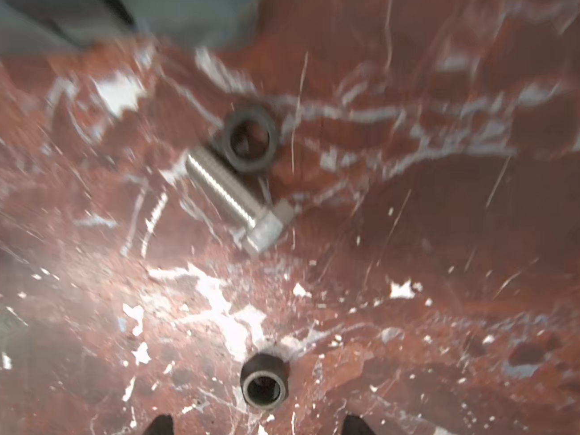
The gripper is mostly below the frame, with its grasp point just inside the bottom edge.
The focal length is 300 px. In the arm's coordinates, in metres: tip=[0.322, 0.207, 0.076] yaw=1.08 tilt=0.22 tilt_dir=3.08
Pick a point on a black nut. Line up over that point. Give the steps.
Black nut: at (266, 369)
Going straight down, the gripper lands at: (262, 323)
Gap right in the image: about 0.003 m
Gap up in the image: about -0.019 m
Image right, in the arm's axes = (cos(yaw), sin(yaw)) = (cos(1.08), sin(1.08)) = (0.471, 0.882)
Image up, in the arm's axes = (-sin(yaw), cos(yaw)) = (-0.882, 0.471)
Move = gap right * image right + gap up * image up = 0.003 * (0.471, 0.882) + (-0.019) * (-0.882, 0.471) = (0.018, -0.006) m
New position = tip + move = (0.322, 0.207) + (0.018, -0.006) = (0.340, 0.201) m
Length of the move = sqrt(0.018^2 + (-0.006)^2) = 0.019 m
Lined up already (within 0.02 m)? 0.019 < 0.02, so yes
